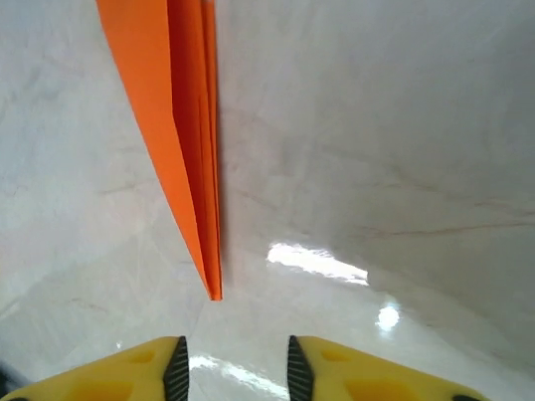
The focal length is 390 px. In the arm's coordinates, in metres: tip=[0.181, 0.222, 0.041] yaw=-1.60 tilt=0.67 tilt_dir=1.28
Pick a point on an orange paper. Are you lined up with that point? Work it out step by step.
Orange paper: pixel (157, 20)
Spot straight below the gripper: (306, 295)
Error right in the image: about -0.051 m
Error up in the image: about 0.082 m
Image right, in the arm's axes = (cos(yaw), sin(yaw)) = (cos(-1.60), sin(-1.60)) = (-0.029, -1.000)
Image up, in the arm's axes = (-sin(yaw), cos(yaw)) = (1.000, -0.029)
Move = error right * image right + error up * image up = -0.051 * (-0.029, -1.000) + 0.082 * (1.000, -0.029) = (0.083, 0.049) m
Goal = tip + move = (0.181, 0.222) + (0.083, 0.049) = (0.264, 0.271) m
Length of the move = sqrt(0.083^2 + 0.049^2) = 0.096 m
Lined up (within 0.02 m)? 0.096 >= 0.02, so no
